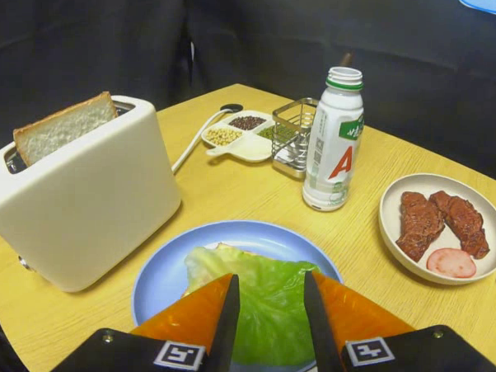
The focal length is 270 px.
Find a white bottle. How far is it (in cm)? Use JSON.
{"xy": [338, 114], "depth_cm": 27.8}
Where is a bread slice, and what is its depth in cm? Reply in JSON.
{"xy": [67, 124], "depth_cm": 19.5}
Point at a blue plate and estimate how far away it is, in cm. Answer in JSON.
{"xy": [269, 240], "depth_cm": 29.9}
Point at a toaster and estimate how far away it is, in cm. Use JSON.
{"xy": [74, 207], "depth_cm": 19.4}
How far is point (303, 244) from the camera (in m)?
0.284
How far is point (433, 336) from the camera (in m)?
0.061
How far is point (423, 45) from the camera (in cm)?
44.9
